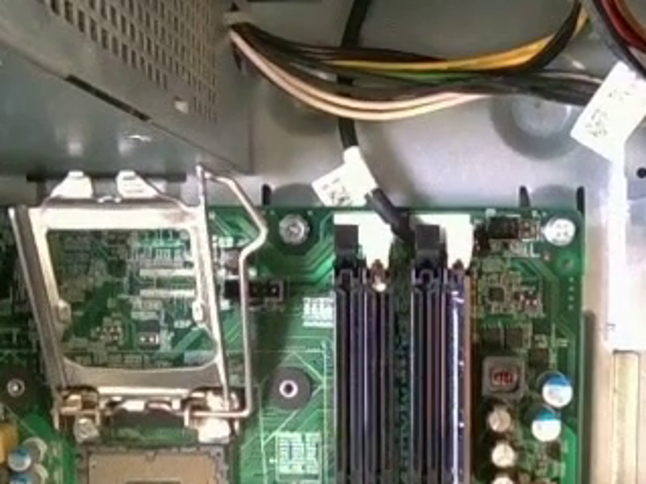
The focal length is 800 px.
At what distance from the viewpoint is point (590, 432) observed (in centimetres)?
22.1

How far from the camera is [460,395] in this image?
19.7 cm

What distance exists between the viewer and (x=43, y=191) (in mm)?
223

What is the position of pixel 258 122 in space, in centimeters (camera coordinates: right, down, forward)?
(-1.7, -3.3, 23.1)

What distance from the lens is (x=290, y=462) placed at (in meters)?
0.220

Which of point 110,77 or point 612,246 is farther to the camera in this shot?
point 612,246

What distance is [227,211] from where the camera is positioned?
20.8 centimetres

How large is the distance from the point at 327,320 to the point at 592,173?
8.6cm

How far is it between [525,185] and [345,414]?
0.081 meters

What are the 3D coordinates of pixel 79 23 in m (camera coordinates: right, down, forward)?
(-0.031, -0.028, 0.112)

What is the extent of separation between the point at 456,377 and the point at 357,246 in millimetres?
42

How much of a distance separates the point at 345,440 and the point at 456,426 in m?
0.033

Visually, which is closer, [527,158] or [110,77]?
[110,77]

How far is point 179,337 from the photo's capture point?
0.222 metres

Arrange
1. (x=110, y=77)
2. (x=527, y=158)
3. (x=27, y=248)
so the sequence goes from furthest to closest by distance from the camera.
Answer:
(x=527, y=158) → (x=27, y=248) → (x=110, y=77)

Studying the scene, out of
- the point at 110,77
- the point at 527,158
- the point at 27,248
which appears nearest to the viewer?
the point at 110,77

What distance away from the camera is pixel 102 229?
0.223m

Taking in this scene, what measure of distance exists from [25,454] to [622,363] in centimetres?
16.8

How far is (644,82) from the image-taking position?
0.599ft

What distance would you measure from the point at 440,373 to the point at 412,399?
0.011 meters

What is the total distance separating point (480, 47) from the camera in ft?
0.736

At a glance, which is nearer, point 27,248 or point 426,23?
point 27,248

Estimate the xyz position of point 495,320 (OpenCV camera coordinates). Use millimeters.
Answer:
(47, 22, 214)
